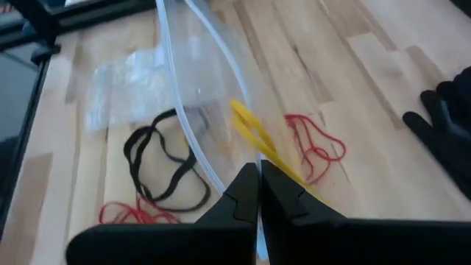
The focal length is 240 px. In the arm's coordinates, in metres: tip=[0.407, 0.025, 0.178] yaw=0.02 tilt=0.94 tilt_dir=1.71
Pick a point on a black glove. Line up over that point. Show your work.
Black glove: at (445, 137)
Going straight down, the gripper lands at: (270, 238)
Gap right in the image ≈ 0.206 m
Gap up in the image ≈ 0.097 m
Image right, in the arm's axes = (cos(yaw), sin(yaw)) = (cos(0.02), sin(0.02)) = (1.000, 0.020)
Image up, in the arm's axes = (-sin(yaw), cos(yaw)) = (-0.020, 1.000)
Move = gap right × image right + gap up × image up = 0.206 × (1.000, 0.020) + 0.097 × (-0.020, 1.000) = (0.204, 0.101) m
Goal = tip + move = (0.407, 0.025) + (0.204, 0.101) = (0.611, 0.126) m
Length of the move = √(0.204² + 0.101²) = 0.228 m
Lined up before moving (within 0.02 m)? 0.228 ≥ 0.02, so no
